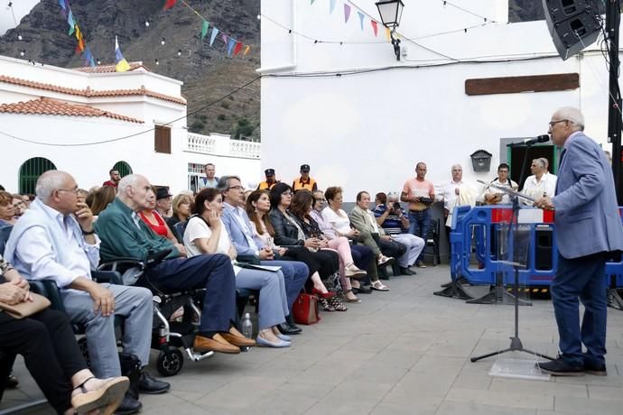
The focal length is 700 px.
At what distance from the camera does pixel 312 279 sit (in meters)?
7.12

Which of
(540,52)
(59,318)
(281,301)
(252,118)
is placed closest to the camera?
(59,318)

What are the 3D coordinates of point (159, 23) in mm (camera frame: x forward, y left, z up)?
(75500, 16367, 19767)

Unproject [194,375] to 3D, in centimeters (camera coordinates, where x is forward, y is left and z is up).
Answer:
(483, 80, -116)

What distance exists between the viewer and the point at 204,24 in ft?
46.1

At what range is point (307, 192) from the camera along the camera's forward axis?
796 centimetres

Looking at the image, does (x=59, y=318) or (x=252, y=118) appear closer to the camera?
(x=59, y=318)

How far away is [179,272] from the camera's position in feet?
16.2

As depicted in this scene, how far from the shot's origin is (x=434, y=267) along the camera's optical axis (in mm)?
12055

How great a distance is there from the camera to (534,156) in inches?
488

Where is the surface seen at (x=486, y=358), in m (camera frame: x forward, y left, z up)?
(5.27, -1.31, -1.14)

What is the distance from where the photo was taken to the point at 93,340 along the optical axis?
152 inches

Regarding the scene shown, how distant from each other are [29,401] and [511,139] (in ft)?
32.5

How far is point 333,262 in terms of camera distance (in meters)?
7.46

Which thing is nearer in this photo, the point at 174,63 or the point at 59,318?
the point at 59,318

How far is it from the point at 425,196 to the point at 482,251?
346 centimetres

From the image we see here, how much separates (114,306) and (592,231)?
122 inches

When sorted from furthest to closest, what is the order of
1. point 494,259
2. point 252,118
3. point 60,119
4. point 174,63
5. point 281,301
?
point 174,63, point 252,118, point 60,119, point 494,259, point 281,301

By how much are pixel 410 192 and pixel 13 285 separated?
30.0 feet

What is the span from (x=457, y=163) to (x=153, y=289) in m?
8.74

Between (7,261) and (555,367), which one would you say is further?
(555,367)

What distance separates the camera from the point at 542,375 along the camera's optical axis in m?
4.74

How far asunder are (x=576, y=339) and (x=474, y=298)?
3.70 meters
